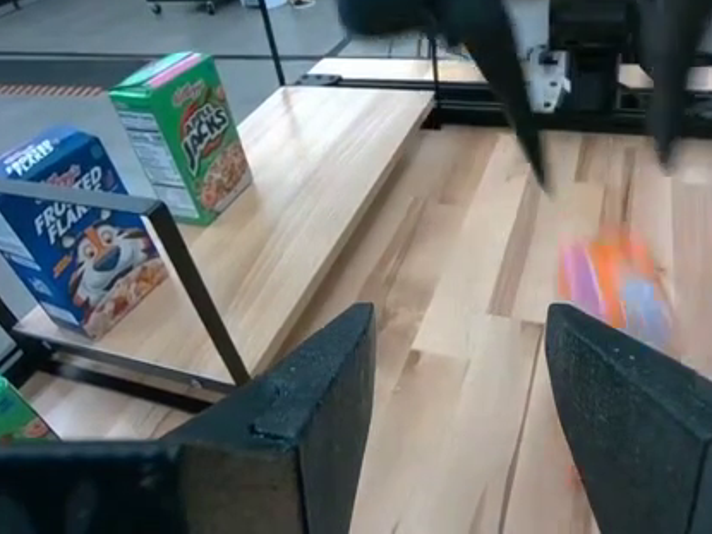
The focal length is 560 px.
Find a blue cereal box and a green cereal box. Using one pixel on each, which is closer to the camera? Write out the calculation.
Blue cereal box: at (81, 253), depth ≈ 34.9 cm
Green cereal box: at (168, 98), depth ≈ 40.6 cm
Depths: 34.9 < 40.6
Closer: blue cereal box
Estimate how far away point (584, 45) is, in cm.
55.6
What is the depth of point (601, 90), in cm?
57.7
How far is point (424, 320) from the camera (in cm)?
41.4
